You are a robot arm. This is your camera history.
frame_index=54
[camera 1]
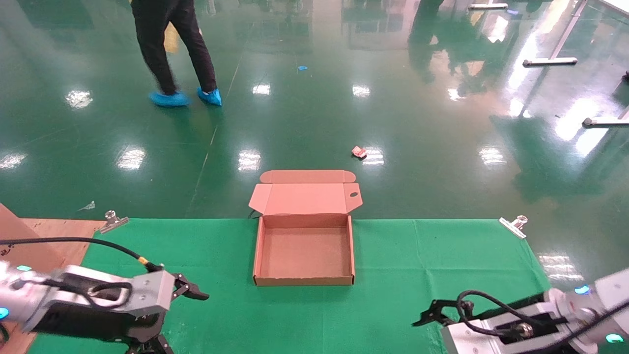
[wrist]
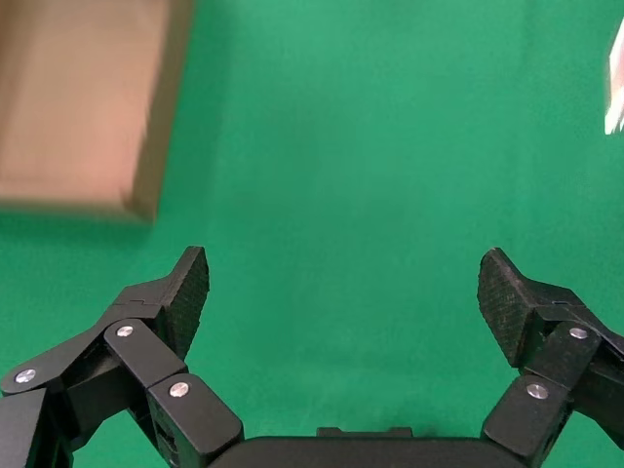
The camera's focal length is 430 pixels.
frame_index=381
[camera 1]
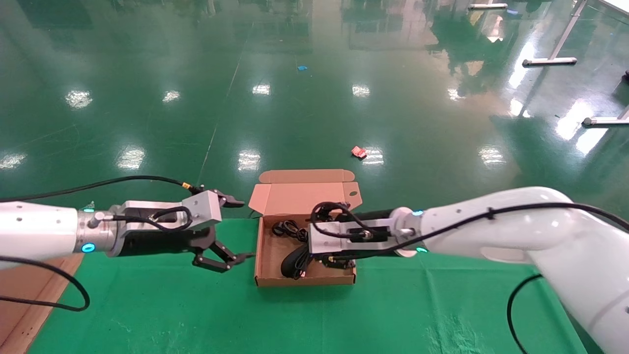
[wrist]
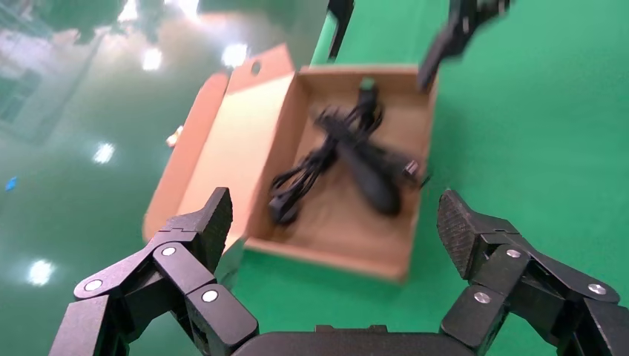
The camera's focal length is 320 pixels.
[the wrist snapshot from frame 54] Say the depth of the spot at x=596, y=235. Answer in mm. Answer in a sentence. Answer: It's roughly 327 mm from the lens.
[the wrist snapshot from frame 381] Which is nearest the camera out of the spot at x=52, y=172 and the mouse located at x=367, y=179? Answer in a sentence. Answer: The mouse located at x=367, y=179 is closer to the camera.
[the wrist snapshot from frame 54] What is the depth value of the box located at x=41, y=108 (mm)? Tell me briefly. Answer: Looks like 370 mm.
